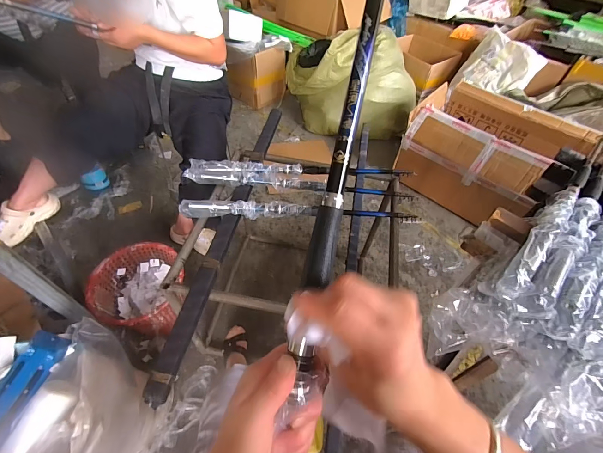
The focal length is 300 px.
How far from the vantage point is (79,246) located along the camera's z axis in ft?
4.21

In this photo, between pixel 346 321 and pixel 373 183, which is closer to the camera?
pixel 346 321

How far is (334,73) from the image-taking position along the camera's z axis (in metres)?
1.63

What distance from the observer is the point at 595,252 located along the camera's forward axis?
517mm

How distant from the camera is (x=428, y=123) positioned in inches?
53.91

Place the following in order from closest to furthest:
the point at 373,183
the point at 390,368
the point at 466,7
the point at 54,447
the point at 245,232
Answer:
1. the point at 390,368
2. the point at 54,447
3. the point at 245,232
4. the point at 373,183
5. the point at 466,7

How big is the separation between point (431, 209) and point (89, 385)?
145.9 cm

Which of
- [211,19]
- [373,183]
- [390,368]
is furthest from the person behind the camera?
[373,183]

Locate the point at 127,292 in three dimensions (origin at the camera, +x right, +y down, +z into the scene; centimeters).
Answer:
(-57.4, 21.7, 100.6)

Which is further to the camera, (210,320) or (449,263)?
(449,263)

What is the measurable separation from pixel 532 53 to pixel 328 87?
1.01 m

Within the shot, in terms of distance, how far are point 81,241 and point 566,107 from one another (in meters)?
2.33

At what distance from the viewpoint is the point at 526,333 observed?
520 mm

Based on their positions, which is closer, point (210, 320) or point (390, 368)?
point (390, 368)

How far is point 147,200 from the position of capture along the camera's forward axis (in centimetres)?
145.2

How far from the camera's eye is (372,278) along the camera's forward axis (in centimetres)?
125.9

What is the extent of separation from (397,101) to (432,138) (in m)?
0.42

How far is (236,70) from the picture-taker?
1837 mm

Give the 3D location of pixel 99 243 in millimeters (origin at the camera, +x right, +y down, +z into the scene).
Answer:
(-865, 74, 1301)

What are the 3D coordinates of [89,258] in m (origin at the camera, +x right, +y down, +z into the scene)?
(-0.878, 0.133, 1.260)

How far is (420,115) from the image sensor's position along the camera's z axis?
1.39m

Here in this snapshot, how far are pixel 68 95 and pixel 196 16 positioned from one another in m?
1.05

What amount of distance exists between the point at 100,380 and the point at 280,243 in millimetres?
819
